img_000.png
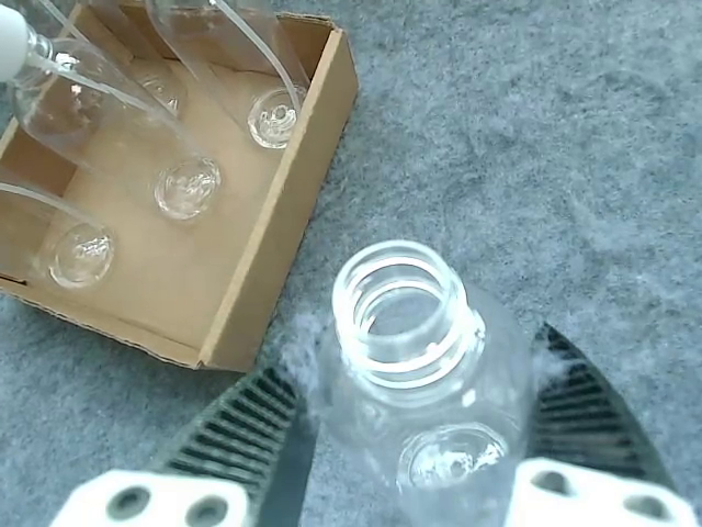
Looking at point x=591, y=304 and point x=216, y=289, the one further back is point x=216, y=289.
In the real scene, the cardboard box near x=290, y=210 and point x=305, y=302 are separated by 0.04 m, point to point.
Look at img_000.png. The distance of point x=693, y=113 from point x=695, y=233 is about 0.05 m.
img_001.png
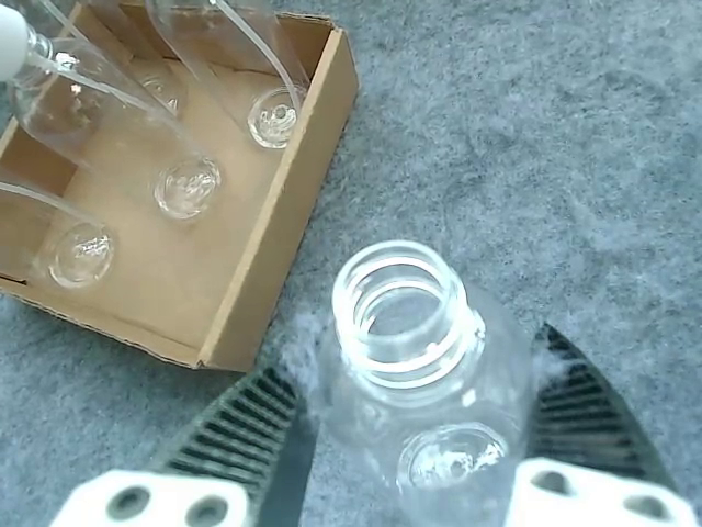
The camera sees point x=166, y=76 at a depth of 0.28 m.
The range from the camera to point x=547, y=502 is 0.07 m.
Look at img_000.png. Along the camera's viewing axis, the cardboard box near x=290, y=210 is 0.21 m out.
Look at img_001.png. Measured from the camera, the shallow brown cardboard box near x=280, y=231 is 0.21 m away.
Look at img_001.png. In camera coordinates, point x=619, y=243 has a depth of 0.20 m.
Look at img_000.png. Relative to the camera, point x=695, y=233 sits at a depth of 0.20 m.
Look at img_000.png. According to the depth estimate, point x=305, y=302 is 0.23 m from the camera.
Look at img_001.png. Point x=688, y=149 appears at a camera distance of 0.21 m.
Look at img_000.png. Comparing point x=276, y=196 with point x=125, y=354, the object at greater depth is point x=125, y=354.
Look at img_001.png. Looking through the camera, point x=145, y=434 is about 0.23 m away.
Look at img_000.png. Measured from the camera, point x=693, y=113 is 0.21 m away.
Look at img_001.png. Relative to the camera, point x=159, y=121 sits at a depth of 0.27 m.
